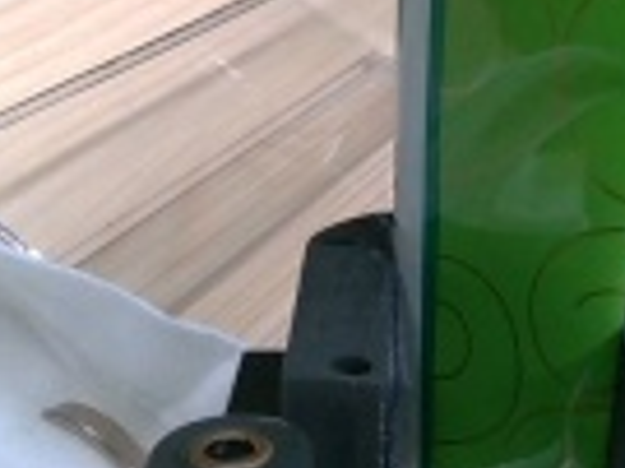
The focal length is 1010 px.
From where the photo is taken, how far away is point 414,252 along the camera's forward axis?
0.285 ft

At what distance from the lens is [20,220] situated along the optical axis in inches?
12.47

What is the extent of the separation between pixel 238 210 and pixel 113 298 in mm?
182

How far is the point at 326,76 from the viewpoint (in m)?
0.424

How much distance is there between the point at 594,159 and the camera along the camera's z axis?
8.2 cm

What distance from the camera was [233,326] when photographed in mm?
318

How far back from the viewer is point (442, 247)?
0.085 m

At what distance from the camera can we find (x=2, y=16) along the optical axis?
376mm

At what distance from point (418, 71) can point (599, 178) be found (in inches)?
0.68

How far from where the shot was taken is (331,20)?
0.454 m

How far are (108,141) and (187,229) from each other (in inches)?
1.70

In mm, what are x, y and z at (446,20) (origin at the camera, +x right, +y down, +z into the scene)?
(11, -16, 79)

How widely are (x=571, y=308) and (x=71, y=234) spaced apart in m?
0.253

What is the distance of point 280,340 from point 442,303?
0.234 meters

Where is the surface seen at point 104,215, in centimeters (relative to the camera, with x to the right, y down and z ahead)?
(-6.5, -0.5, 33.0)

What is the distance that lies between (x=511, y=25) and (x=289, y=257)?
269mm

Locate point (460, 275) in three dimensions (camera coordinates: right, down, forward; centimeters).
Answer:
(1.3, 0.4, 8.6)

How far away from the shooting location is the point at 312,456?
0.247ft
